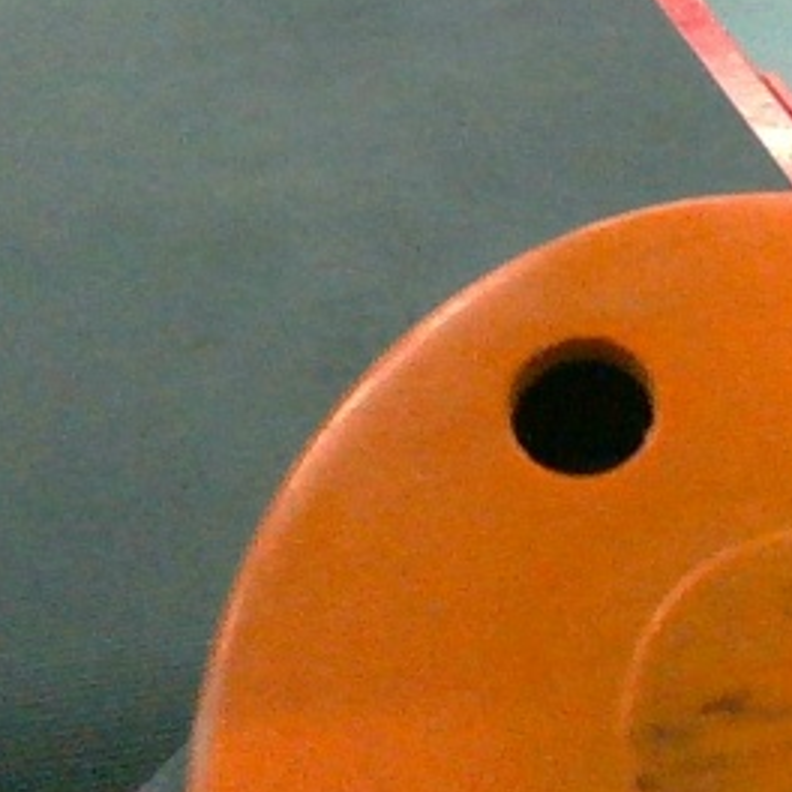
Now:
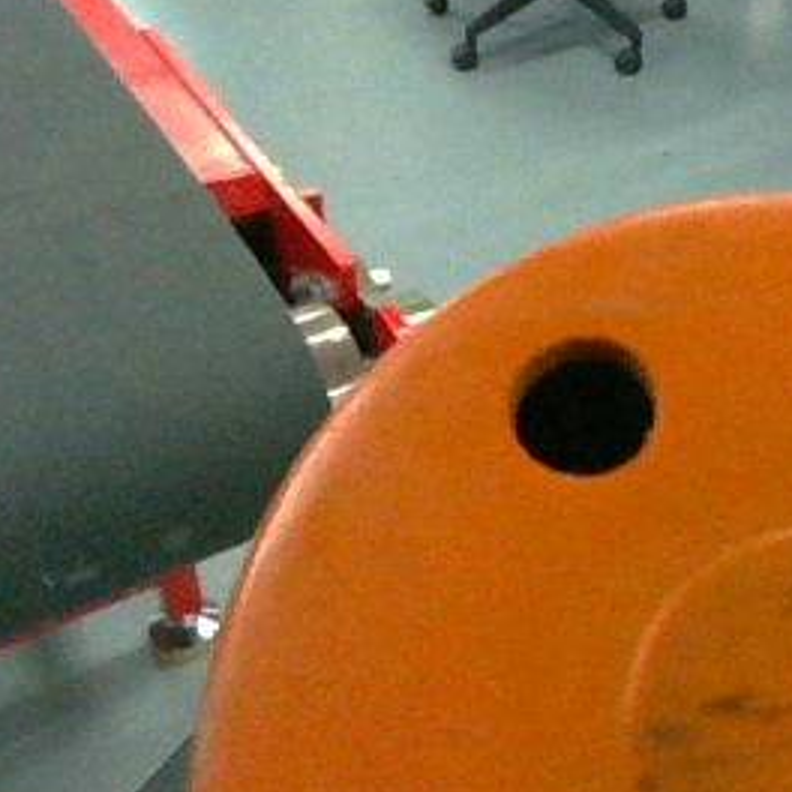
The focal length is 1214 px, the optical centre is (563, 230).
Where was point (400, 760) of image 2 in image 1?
moved
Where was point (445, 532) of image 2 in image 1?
moved
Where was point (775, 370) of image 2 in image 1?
moved
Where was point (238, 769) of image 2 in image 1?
on the gripper
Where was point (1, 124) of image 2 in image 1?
[632, 163]
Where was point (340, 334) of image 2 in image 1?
out of view
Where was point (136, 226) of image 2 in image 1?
out of view
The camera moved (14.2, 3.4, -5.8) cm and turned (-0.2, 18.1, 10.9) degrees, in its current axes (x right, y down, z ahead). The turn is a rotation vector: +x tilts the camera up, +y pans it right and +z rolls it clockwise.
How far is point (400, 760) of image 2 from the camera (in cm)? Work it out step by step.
Match in image 1: it moved, so can't triangulate
Depth ≈ 6.8 cm
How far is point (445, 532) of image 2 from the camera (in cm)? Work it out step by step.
Match in image 1: it moved, so can't triangulate
Depth ≈ 7.5 cm
